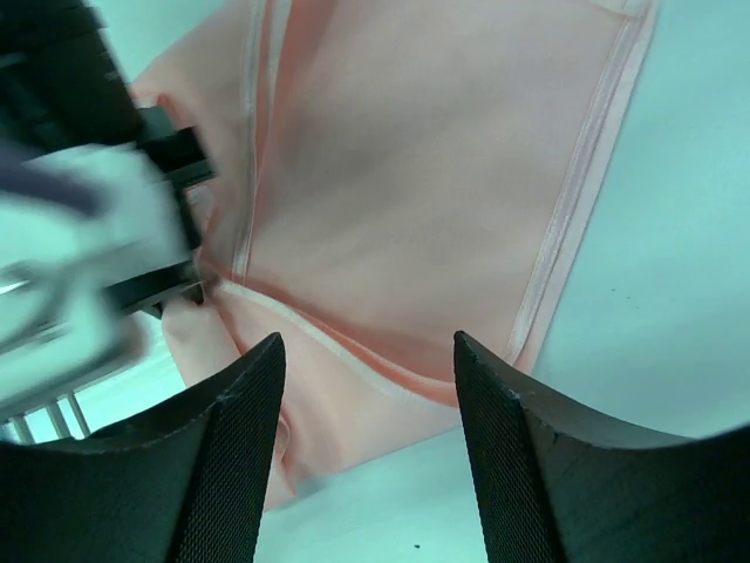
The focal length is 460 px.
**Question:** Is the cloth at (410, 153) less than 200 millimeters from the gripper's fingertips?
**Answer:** yes

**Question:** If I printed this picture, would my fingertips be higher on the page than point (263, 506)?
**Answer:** yes

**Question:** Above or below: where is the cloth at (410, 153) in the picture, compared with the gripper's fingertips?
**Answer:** above

